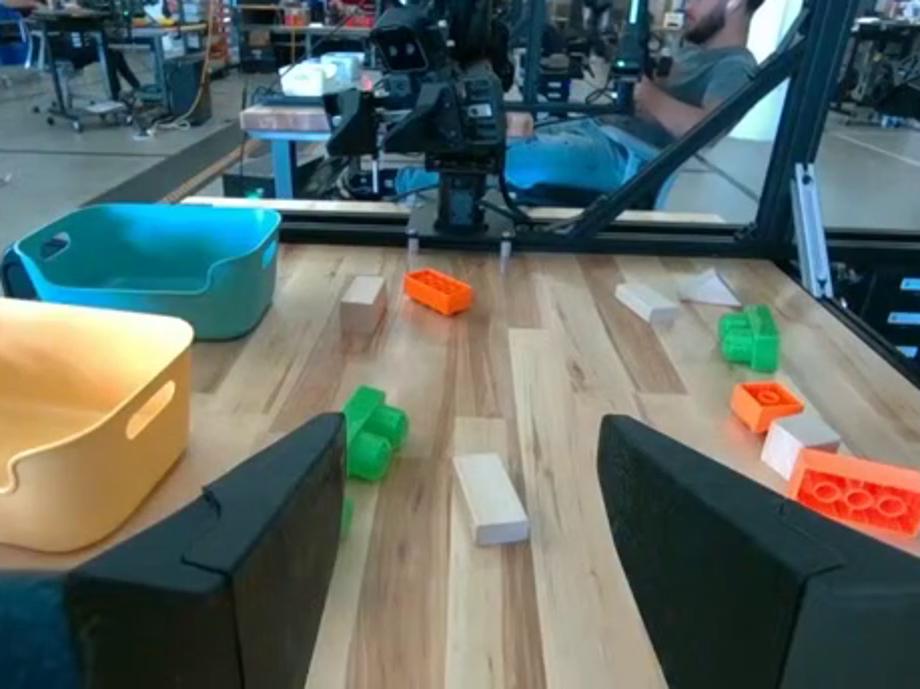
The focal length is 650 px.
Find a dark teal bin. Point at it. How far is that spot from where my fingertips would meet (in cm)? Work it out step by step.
Where the fingertips would meet: at (486, 448), depth ≈ 11.0 cm
Dark teal bin: at (177, 261), depth ≈ 65.7 cm
Forward = object depth − fingertip depth = 65.7 − 11.0 = 54.7 cm
Right of the fingertips ≈ -26.2 cm
Down from the fingertips ≈ -9.4 cm
Total distance = √(forward² + right² + down²) = √(54.7² + (-26.2)² + (-9.4)²) = 61.4 cm
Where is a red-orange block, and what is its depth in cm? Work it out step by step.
Pixel: (766, 401)
Edges: (736, 416), (785, 389)
Apparent size = √((785 − 736)² + (416 − 389)²) = 56 px
Real size ≈ 3.8 cm
Depth = focal length × real size ÷ apparent size = 650 × 3.8 ÷ 56 = 44.1 cm
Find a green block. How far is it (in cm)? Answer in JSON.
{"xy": [748, 329], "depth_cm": 53.3}
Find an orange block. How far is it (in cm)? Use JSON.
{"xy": [864, 491], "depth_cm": 36.1}
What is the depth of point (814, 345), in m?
0.565
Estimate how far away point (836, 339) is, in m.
0.577
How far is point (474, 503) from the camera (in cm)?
36.4
